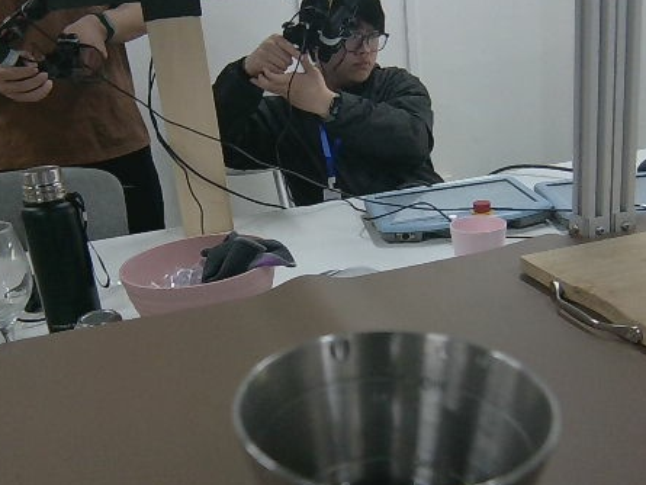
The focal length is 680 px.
whether the black bottle located at (52, 246) is farther from the viewer than the wooden cutting board located at (617, 286)
True or false? True
Checking: how far is the metal jigger located at (398, 447) from my camera right now? 12.4 cm
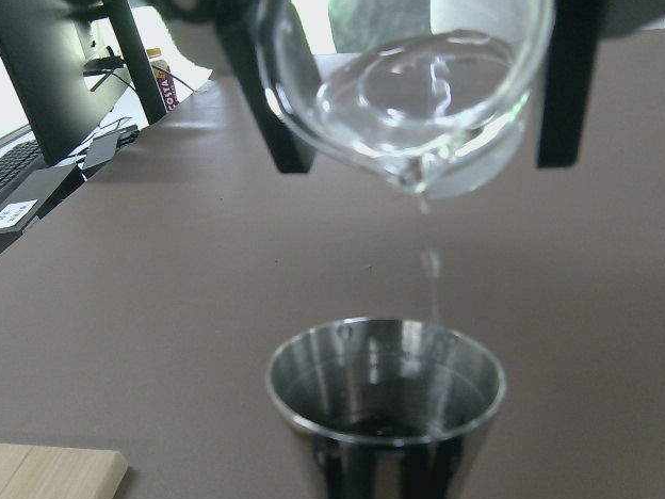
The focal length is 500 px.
whether the dark metal jigger located at (387, 411) is farther from the viewer than the point at (30, 222)
True or false? False
Checking: how far is the point at (103, 93) from my camera right now? 89.5 cm
